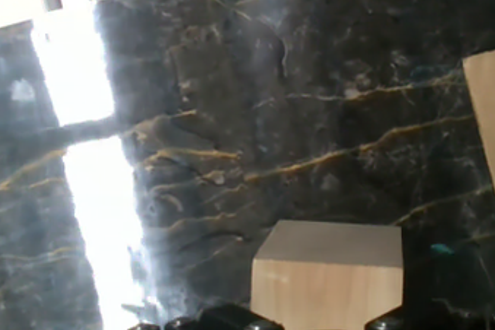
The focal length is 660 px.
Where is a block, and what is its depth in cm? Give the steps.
Location: (326, 279)
Edges: (251, 278), (402, 278)
Size in the image = 402 - 251 = 151 px
Real size ≈ 5.8 cm
Depth = focal length * real size / size in the image = 660 * 5.8 / 151 = 25.4 cm
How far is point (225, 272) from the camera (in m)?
0.319
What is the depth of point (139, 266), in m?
0.322
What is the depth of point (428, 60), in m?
0.299
